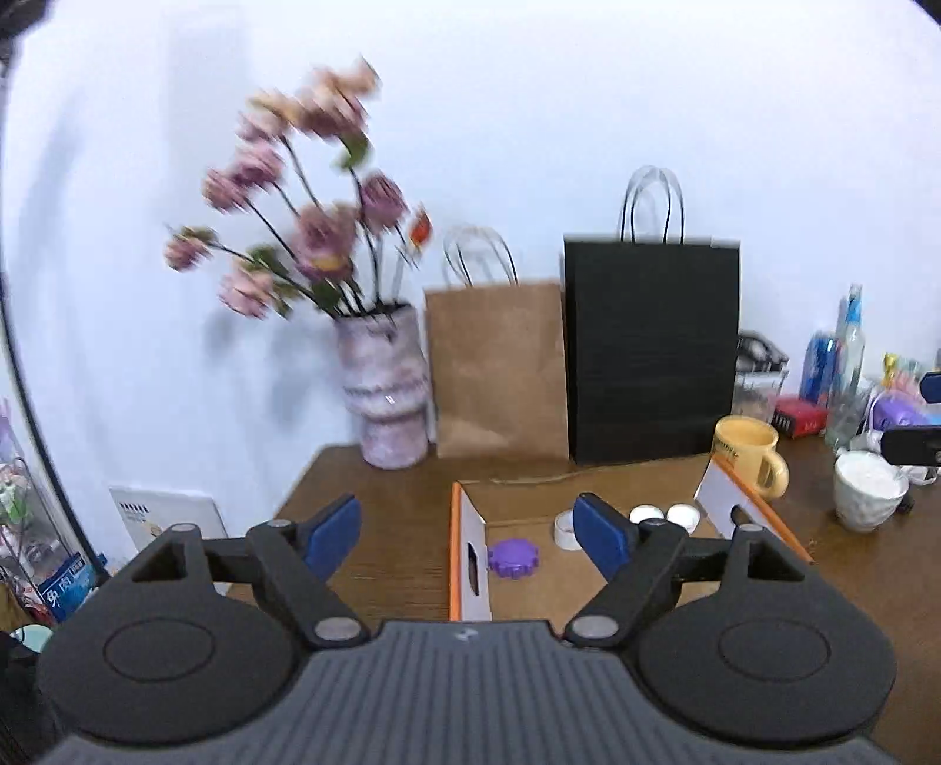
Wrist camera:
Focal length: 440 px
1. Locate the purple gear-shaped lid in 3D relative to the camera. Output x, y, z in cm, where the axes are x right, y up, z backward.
(4.6, -17.4, -43.7)
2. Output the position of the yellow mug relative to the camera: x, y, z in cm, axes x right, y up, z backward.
(35.8, -7.8, -48.1)
